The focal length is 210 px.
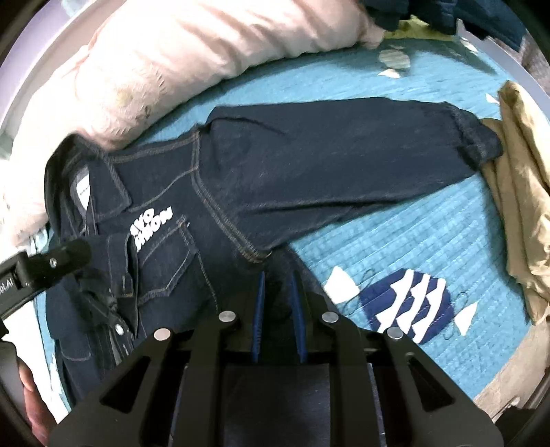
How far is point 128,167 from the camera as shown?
0.246 meters

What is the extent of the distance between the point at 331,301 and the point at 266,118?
0.696ft

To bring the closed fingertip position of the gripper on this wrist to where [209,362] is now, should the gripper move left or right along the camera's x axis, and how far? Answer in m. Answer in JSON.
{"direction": "left", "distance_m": 0.022}

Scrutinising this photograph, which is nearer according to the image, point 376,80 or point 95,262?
point 95,262

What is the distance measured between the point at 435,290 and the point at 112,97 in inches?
17.85

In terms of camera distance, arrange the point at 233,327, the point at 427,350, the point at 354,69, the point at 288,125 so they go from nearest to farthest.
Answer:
the point at 233,327, the point at 427,350, the point at 288,125, the point at 354,69

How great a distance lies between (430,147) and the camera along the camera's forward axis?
0.589ft

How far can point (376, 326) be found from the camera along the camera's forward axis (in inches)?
6.09

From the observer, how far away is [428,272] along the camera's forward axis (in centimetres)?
15.8

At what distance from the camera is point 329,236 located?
0.628ft

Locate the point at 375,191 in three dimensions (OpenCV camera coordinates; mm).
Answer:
(92, -30, 177)

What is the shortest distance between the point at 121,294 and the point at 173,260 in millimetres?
99

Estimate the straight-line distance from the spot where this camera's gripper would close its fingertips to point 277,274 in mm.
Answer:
42

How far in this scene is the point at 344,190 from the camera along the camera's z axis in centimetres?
18.2

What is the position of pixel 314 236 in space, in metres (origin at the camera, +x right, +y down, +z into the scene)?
(0.036, 0.011, 0.194)

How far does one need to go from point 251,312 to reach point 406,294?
14.9 cm

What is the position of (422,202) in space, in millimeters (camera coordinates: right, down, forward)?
(152, -23, 180)

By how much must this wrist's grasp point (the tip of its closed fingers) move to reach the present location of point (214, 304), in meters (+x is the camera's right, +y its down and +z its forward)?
(-0.053, 0.032, 0.037)

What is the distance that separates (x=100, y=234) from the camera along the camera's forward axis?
22.0cm

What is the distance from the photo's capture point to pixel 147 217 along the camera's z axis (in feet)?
0.697

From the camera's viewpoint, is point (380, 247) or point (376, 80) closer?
point (380, 247)

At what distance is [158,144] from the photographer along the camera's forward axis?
27.0 centimetres

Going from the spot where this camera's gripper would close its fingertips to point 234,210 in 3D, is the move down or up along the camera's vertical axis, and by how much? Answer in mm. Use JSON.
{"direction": "up", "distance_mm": 49}

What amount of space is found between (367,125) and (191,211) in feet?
0.705

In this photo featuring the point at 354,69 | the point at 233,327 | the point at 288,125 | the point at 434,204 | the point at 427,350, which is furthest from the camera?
the point at 354,69

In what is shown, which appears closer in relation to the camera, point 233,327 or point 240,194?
point 233,327

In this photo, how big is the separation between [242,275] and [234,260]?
15 mm
